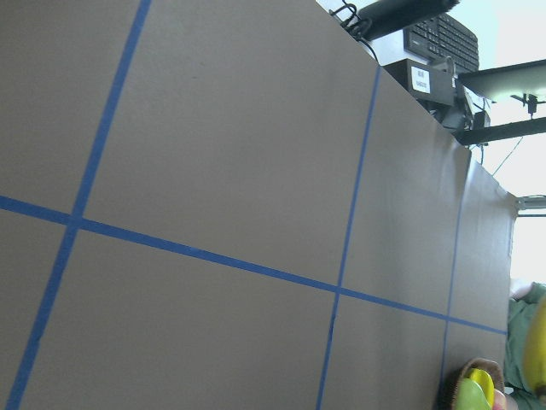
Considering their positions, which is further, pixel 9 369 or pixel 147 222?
pixel 147 222

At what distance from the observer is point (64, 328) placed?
1.139ft

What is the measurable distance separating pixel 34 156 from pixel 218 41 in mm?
242

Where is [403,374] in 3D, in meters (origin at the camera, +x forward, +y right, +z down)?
(0.738, 0.244, 0.313)

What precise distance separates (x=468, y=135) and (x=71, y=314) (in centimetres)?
105.5

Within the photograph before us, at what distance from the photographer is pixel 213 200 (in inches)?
17.95

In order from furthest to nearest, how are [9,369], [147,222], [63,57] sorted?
1. [147,222]
2. [63,57]
3. [9,369]

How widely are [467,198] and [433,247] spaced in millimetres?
210

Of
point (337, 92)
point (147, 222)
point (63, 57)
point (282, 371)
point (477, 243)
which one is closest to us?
point (63, 57)

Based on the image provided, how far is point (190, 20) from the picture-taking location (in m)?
0.44

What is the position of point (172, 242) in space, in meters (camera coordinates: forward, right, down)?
(0.420, -0.106, 0.037)

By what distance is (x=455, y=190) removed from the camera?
903 mm

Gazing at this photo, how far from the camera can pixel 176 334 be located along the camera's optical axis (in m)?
0.42

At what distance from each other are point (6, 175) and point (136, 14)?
0.659 ft

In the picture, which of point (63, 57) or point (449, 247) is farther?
point (449, 247)

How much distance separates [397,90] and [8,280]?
0.67 meters

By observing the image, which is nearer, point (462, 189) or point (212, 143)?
point (212, 143)

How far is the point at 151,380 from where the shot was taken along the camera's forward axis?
15.78 inches

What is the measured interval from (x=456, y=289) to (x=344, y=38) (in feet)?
2.02

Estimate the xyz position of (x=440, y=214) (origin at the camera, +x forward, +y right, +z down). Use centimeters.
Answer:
(85.1, 36.0, 1.7)

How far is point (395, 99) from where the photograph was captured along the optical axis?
731 mm

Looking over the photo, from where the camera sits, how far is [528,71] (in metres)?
0.79

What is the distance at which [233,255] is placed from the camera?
47.4 cm
